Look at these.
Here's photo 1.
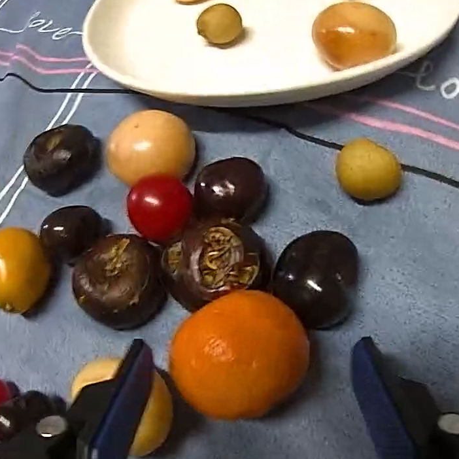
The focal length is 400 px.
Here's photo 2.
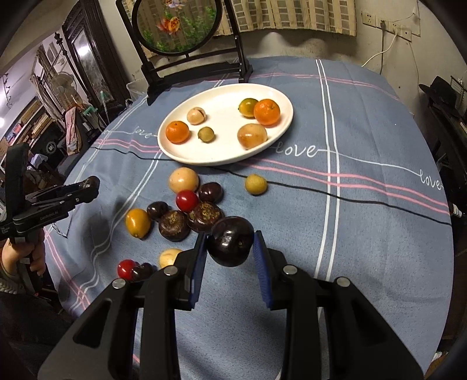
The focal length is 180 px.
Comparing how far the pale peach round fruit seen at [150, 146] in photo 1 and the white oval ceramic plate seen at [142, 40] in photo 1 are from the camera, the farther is the white oval ceramic plate.
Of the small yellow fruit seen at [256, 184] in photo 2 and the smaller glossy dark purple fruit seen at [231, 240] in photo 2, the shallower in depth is the smaller glossy dark purple fruit.
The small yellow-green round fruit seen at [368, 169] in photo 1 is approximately 29 millimetres in width.
